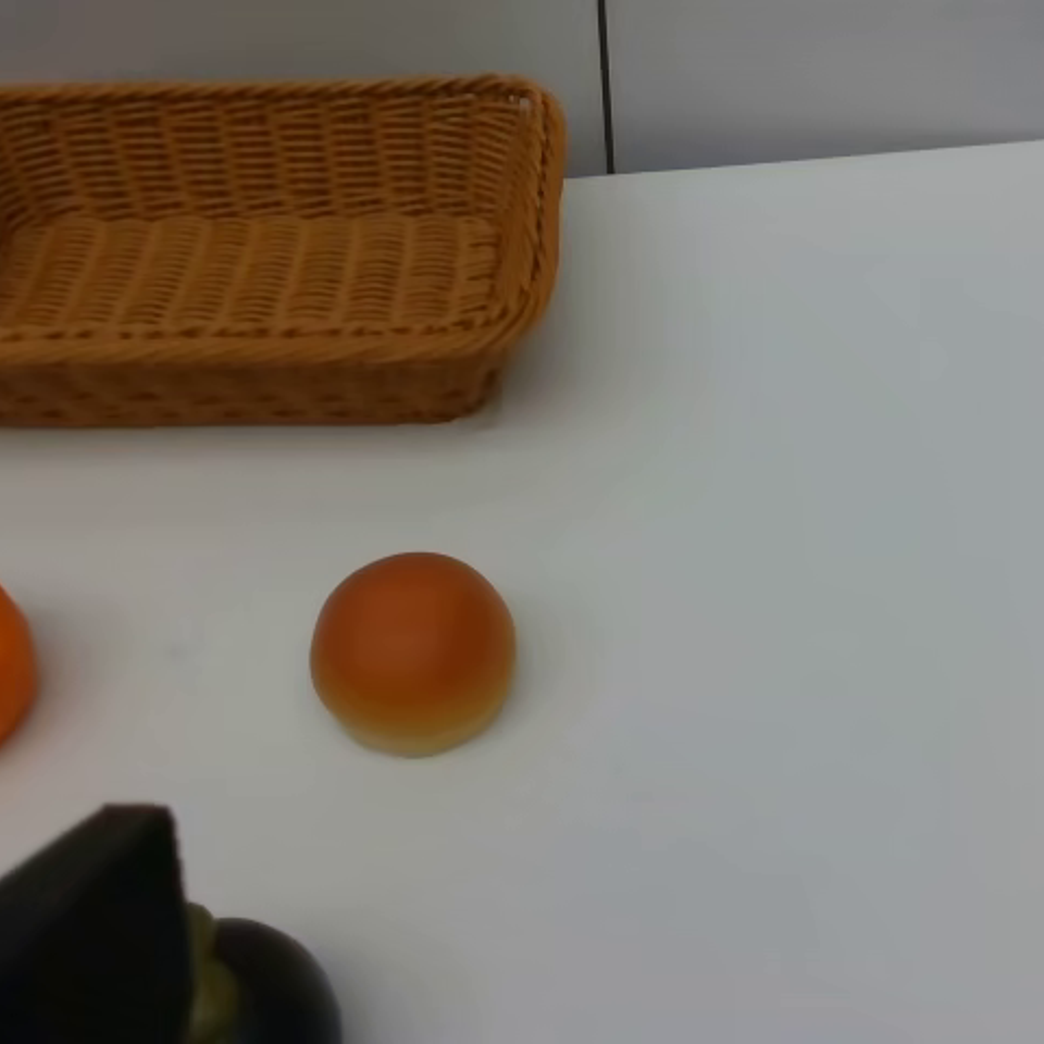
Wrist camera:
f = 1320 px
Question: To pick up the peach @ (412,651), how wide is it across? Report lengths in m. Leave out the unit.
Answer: 0.064

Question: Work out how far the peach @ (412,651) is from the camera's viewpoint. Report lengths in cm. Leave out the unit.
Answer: 41.2

